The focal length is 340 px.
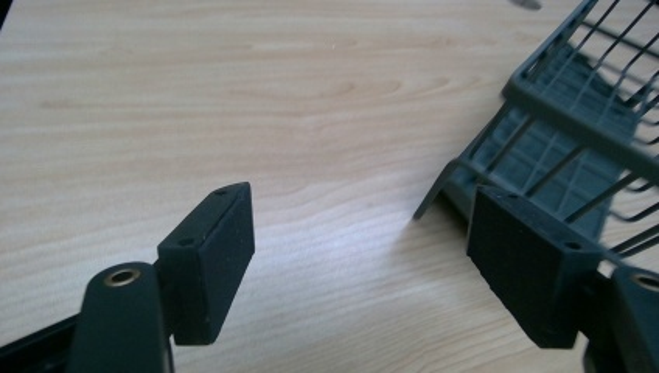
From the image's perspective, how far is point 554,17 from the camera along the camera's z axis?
423 millimetres

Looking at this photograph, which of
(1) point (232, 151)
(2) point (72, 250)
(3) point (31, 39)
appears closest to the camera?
(2) point (72, 250)

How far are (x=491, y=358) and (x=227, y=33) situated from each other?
305mm

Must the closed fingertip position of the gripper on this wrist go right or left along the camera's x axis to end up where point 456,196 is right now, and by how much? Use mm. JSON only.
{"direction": "right", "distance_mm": 61}

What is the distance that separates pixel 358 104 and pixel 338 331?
16.9 centimetres

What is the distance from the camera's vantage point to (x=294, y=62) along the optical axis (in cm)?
28.2

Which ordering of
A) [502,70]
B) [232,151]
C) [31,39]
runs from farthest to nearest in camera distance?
[502,70], [31,39], [232,151]

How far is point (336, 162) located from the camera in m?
0.225

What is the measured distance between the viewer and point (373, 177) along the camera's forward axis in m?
0.223

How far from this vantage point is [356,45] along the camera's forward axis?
0.313m

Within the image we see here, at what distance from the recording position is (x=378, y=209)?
209 millimetres

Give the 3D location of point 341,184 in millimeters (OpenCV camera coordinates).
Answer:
(8, -1, 216)

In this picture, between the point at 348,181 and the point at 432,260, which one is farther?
the point at 348,181

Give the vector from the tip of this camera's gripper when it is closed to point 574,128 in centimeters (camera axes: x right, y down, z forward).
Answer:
(7.7, -2.7, 0.6)

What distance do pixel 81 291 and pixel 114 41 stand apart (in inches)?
8.04

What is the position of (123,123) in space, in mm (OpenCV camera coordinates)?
(-132, -40, 216)

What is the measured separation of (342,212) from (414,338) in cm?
7.8

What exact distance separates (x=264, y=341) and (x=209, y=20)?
275 millimetres

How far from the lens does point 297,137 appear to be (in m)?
0.233

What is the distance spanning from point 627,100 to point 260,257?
34.1 cm

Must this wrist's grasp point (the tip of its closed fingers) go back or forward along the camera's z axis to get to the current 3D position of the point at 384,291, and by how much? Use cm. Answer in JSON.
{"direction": "forward", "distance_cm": 6.6}

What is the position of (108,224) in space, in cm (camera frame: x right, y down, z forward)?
(-11.6, 2.0, 17.6)

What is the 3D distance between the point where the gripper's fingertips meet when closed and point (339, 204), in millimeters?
94

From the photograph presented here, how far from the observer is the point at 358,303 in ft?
0.567

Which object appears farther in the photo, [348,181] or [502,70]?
[502,70]

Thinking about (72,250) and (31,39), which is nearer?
(72,250)

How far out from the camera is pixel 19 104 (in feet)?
0.697
